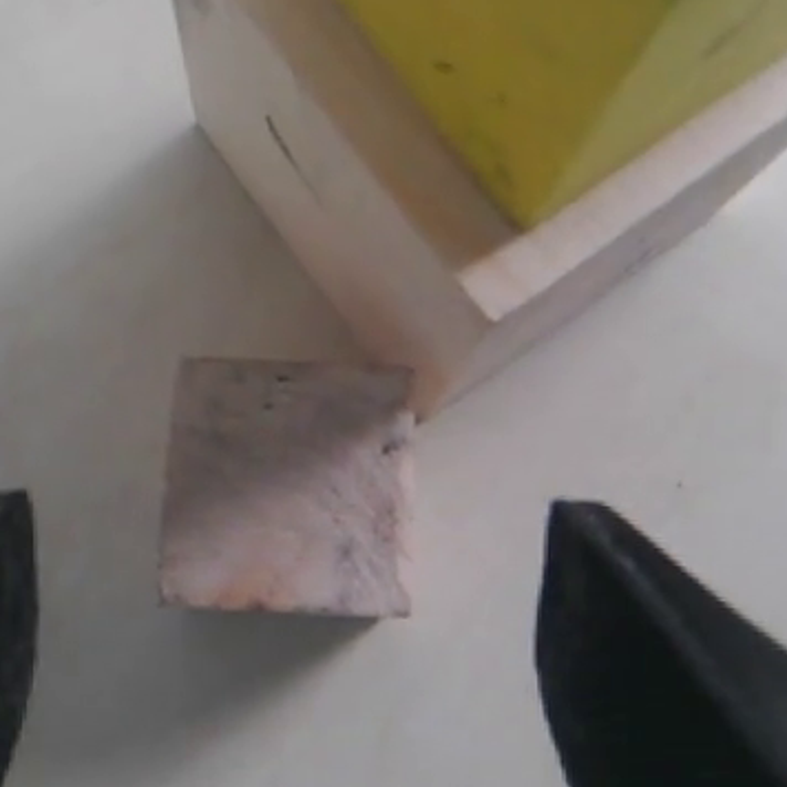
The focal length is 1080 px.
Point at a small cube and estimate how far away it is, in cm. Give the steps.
Pixel: (288, 456)
Edge pixels: (282, 612), (293, 362)
Size in pixels = √((293 - 282)² + (612 - 362)²) = 250 px
Real size ≈ 3.9 cm
Distance = focal length · real size / size in pixels = 1080 · 3.9 / 250 = 16.8 cm
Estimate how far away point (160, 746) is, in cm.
19.6
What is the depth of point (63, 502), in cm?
20.8
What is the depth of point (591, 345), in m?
0.218
